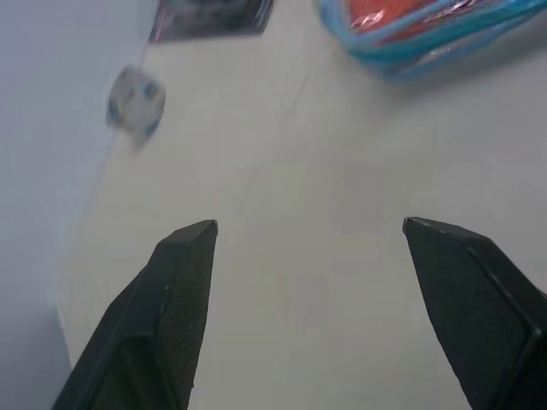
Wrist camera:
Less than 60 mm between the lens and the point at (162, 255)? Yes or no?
no
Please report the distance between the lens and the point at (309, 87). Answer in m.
Depth: 0.317 m.
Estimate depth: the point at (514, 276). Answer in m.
Looks like 0.065 m.
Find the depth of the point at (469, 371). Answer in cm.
Roughly 7.1 cm from the viewpoint.
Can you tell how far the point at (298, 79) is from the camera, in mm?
It's about 326 mm away.
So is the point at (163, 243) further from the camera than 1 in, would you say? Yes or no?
yes
